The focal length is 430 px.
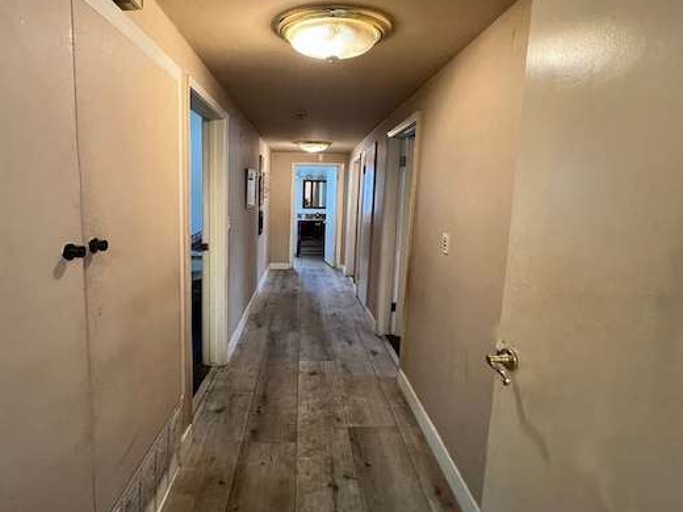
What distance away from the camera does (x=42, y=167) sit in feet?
2.94

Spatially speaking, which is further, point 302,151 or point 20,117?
point 302,151

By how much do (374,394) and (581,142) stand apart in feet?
7.82

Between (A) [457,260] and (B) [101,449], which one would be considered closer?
(B) [101,449]

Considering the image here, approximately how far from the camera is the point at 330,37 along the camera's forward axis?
1.75 metres

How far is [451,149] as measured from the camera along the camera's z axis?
232 centimetres

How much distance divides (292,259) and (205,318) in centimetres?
457

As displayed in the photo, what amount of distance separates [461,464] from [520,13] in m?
1.81

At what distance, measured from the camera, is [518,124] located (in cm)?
162

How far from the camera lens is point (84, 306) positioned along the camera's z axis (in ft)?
3.55

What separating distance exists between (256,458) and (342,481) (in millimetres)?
455

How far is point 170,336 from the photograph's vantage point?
182 centimetres

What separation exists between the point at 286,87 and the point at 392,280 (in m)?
1.99

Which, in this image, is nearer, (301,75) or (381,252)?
(301,75)

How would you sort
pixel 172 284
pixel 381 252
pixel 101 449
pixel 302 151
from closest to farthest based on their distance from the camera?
pixel 101 449 → pixel 172 284 → pixel 381 252 → pixel 302 151

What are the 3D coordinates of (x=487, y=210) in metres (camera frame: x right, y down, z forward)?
(0.59, -0.18, 1.83)

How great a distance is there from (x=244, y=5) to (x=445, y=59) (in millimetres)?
1113

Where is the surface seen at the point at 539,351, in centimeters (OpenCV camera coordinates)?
(46, 22, 104)

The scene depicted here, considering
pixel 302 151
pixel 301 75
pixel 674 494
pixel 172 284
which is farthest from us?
pixel 302 151

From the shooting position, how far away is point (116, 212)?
127 cm

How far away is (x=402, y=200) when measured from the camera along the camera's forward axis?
12.9 feet

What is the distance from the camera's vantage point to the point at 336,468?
2104 mm

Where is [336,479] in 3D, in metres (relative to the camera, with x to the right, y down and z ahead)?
(-0.02, 1.07, 2.01)
